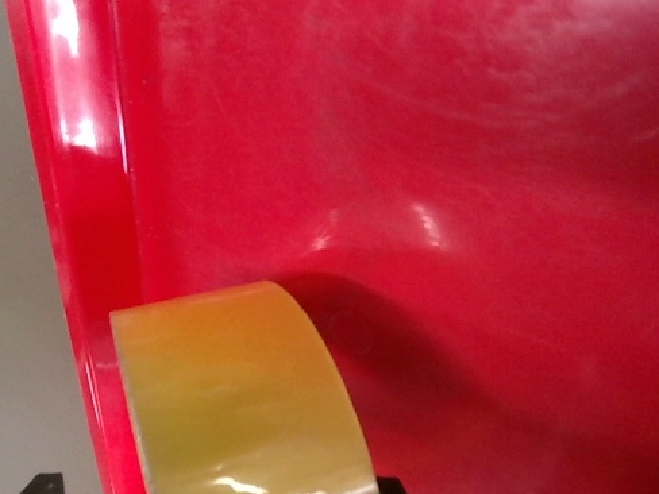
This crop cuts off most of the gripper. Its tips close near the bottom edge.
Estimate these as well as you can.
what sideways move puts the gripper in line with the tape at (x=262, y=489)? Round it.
Right by 1 cm

